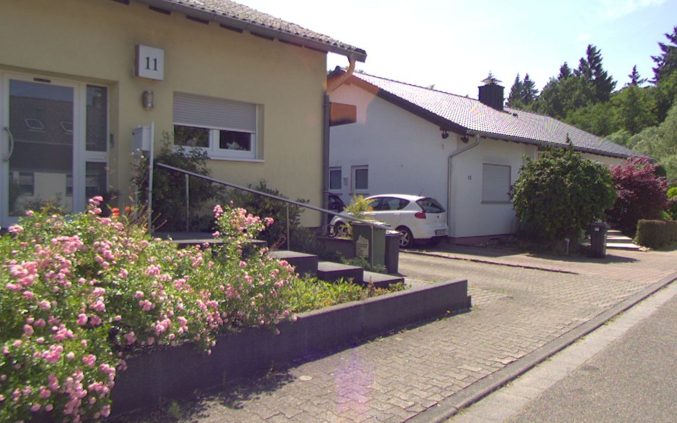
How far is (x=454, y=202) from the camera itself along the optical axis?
17468 mm

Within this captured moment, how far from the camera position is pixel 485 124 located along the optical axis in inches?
708

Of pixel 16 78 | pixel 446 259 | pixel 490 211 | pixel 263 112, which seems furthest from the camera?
pixel 490 211

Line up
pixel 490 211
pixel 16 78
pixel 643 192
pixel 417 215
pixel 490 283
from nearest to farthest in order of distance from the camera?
pixel 16 78 → pixel 490 283 → pixel 417 215 → pixel 490 211 → pixel 643 192

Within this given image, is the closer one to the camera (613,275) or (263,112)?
(263,112)

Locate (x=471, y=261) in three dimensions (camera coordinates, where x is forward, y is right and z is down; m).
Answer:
(13.20, 3.23, 1.17)

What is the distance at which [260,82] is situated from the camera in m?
9.03

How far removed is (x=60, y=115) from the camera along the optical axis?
7.21 m

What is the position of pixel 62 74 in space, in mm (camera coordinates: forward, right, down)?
(6963, -3749, -1789)

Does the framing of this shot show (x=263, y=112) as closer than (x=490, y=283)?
Yes

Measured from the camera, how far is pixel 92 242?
381cm

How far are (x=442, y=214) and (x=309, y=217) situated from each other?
24.2 feet

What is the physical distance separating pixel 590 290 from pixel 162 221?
7.21 metres

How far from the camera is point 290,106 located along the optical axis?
947 centimetres

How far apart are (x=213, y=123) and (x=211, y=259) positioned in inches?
162

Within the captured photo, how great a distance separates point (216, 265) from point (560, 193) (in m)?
12.6

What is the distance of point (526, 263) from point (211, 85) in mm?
8488

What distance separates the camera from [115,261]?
3.96 metres

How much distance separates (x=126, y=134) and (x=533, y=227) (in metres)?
15.0

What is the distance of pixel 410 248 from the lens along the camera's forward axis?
1575 centimetres

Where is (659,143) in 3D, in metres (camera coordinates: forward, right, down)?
(60.12, 35.35, -7.23)

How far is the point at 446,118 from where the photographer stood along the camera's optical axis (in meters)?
16.8

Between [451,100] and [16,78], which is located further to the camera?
[451,100]
